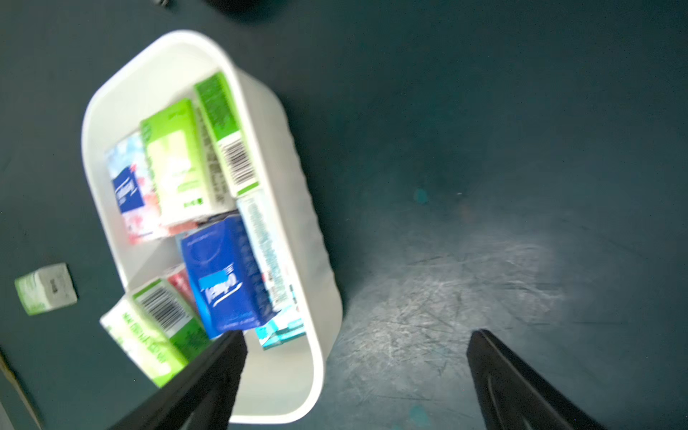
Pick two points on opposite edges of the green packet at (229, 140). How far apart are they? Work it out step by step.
True size ≈ 7.5 cm
Opposite edges: (208, 78), (246, 191)
Size in pixels = √((246 − 208)² + (191 − 78)²) = 119 px
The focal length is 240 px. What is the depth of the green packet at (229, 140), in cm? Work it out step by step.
Depth = focal length × true size ÷ size in pixels = 240 × 7.5 ÷ 119 = 15.1 cm
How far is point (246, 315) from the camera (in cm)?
16.5
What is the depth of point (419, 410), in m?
0.199
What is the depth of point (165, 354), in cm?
16.1
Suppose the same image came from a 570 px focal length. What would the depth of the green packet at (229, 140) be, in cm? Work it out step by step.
Depth = focal length × true size ÷ size in pixels = 570 × 7.5 ÷ 119 = 35.9 cm
